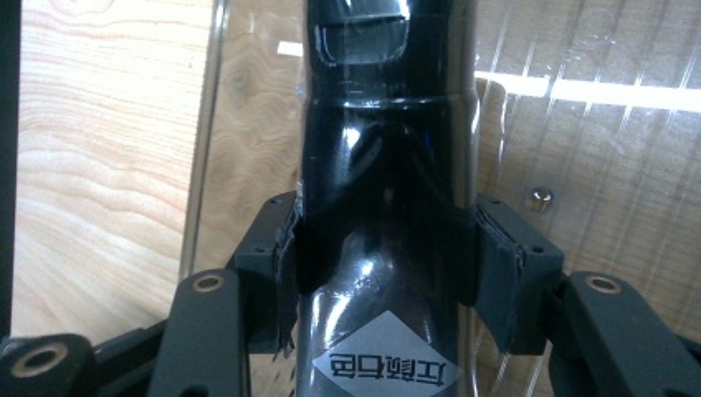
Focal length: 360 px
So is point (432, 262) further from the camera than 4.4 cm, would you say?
yes
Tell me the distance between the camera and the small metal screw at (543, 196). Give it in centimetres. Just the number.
12.1
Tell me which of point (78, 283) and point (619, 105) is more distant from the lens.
point (78, 283)
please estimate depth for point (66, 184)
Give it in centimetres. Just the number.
25.0
